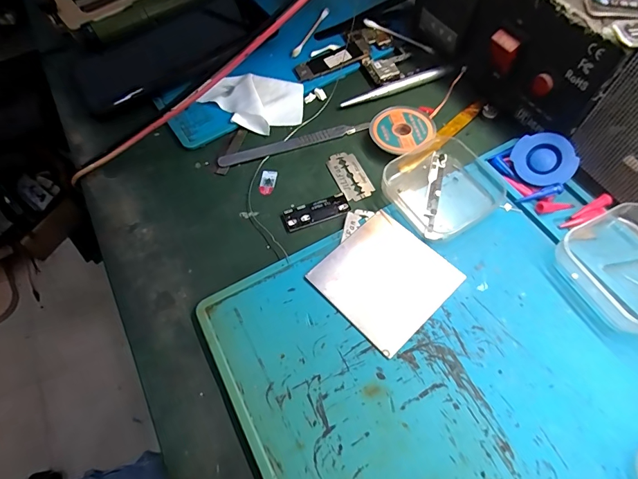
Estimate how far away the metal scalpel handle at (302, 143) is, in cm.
28.7
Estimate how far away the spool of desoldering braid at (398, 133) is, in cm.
27.9
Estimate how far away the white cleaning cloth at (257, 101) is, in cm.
30.4
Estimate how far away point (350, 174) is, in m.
0.269
